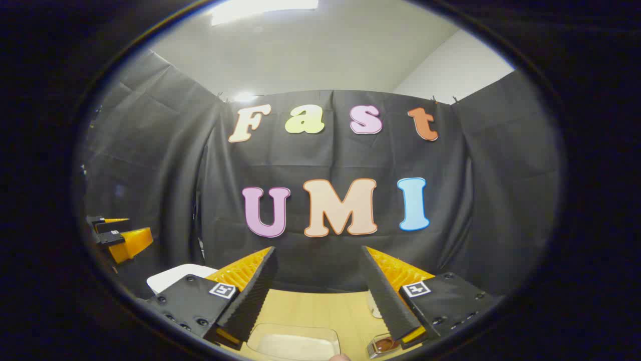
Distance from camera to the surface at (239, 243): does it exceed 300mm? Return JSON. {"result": true}
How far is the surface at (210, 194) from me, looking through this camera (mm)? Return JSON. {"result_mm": 585}
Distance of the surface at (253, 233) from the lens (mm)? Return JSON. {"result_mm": 552}
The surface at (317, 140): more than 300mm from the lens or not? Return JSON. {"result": true}
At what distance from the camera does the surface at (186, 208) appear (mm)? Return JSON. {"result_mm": 530}
